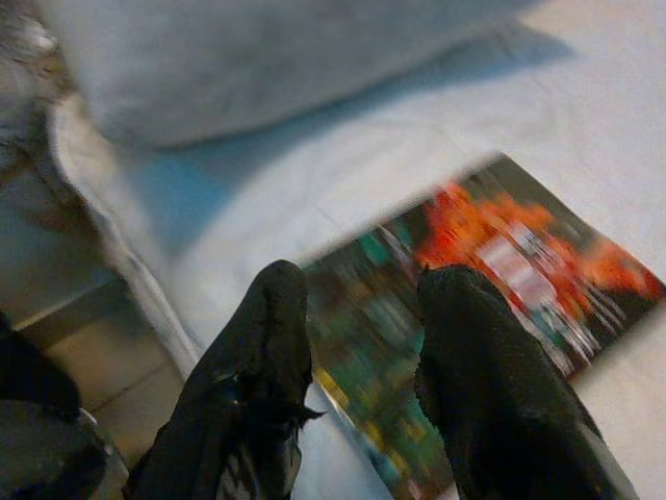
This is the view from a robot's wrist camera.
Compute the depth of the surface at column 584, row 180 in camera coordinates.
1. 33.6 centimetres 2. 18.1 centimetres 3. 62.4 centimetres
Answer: 1. 33.6 centimetres
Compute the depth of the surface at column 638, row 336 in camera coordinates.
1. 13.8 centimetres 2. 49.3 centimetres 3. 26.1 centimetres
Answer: 3. 26.1 centimetres
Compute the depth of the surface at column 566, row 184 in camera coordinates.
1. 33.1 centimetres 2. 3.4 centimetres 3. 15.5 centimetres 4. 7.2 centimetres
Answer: 1. 33.1 centimetres
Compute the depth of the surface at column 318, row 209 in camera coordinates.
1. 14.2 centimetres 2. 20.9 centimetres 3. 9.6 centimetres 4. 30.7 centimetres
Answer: 4. 30.7 centimetres
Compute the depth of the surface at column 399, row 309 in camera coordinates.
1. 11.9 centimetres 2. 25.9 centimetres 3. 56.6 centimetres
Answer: 2. 25.9 centimetres
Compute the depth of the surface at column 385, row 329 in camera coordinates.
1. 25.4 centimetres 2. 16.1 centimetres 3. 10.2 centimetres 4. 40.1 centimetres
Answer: 1. 25.4 centimetres
